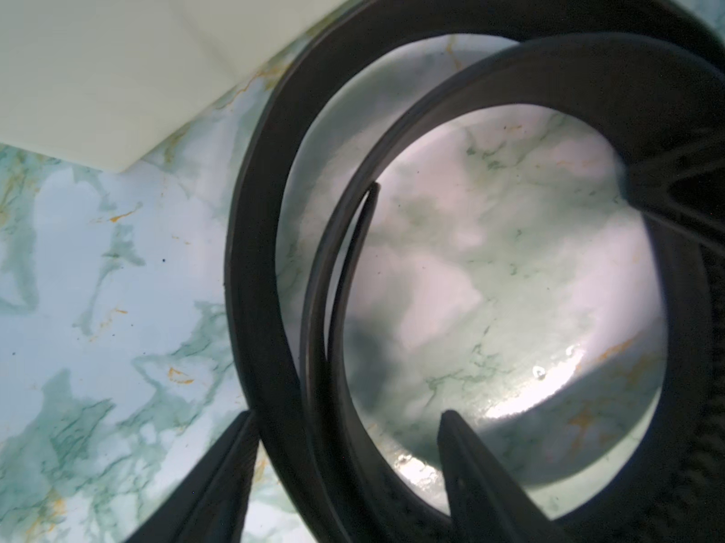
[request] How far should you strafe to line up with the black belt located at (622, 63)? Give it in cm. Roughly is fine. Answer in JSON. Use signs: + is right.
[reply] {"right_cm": 8}
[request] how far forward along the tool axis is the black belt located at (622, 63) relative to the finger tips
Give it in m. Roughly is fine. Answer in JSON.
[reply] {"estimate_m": 0.04}
